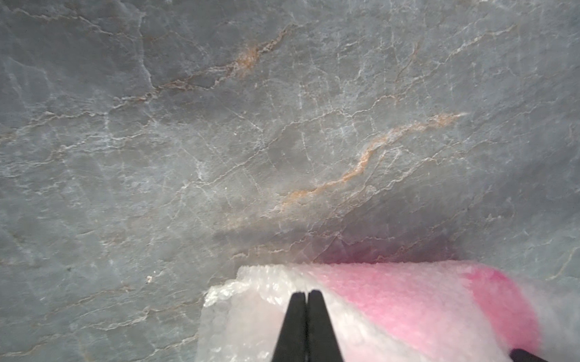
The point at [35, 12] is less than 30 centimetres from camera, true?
yes

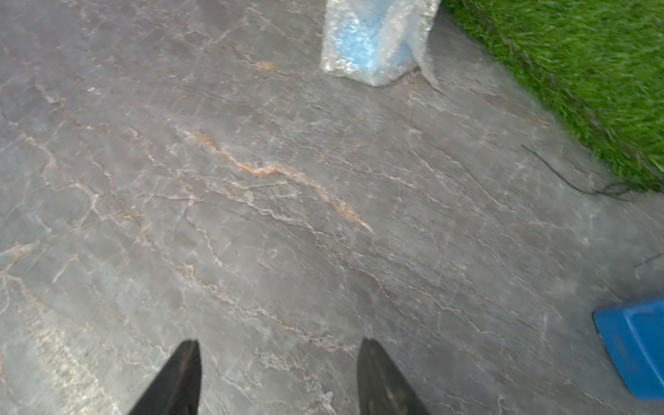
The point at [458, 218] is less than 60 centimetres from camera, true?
yes

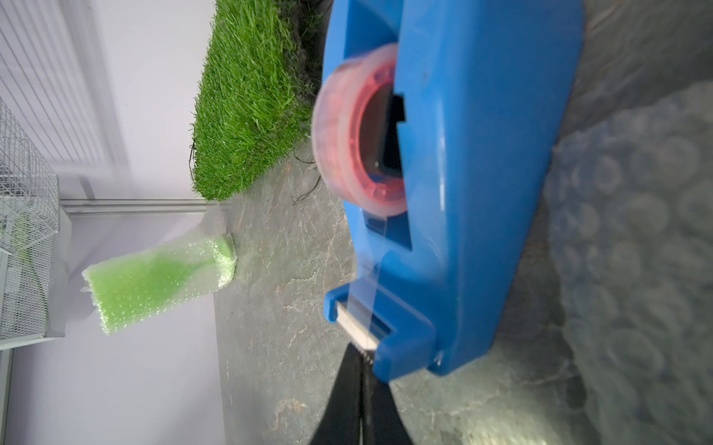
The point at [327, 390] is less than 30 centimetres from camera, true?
yes

